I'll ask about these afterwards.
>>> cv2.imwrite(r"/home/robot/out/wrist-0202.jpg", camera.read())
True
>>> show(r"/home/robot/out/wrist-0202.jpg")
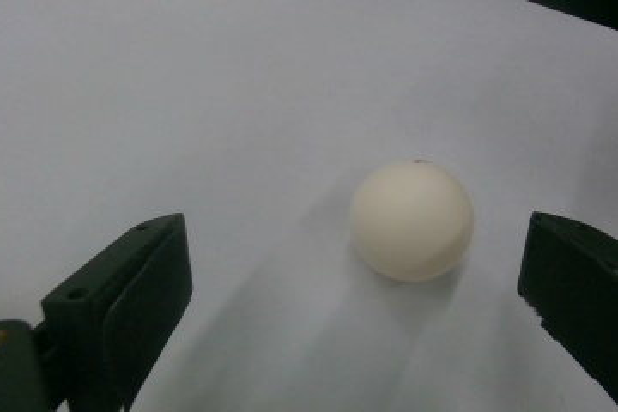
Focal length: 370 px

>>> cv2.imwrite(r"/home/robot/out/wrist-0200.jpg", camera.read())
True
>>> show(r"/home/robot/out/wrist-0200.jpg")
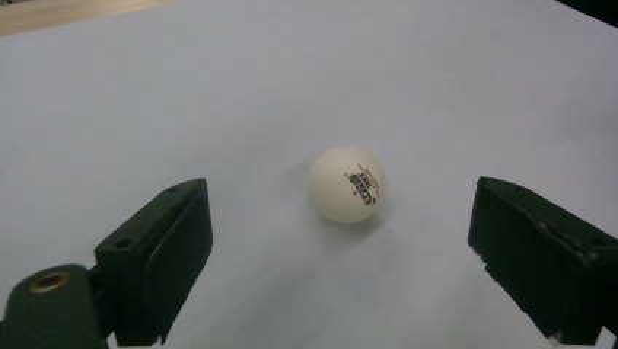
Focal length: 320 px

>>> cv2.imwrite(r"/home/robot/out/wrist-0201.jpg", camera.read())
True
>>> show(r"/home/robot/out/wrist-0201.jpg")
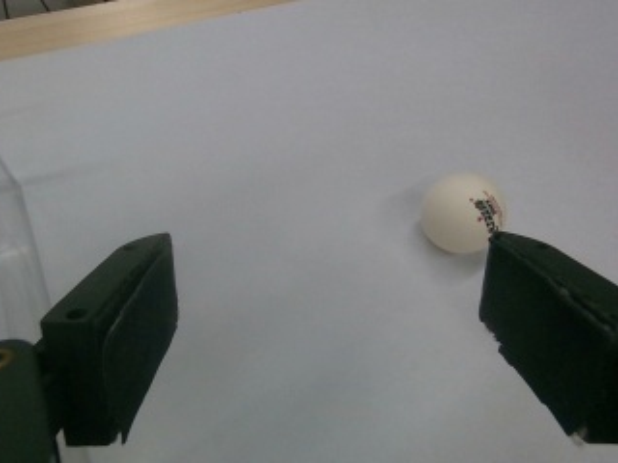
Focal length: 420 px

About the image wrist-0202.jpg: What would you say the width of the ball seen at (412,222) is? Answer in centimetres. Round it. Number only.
4
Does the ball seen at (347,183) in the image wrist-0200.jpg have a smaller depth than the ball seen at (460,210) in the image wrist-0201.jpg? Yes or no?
yes
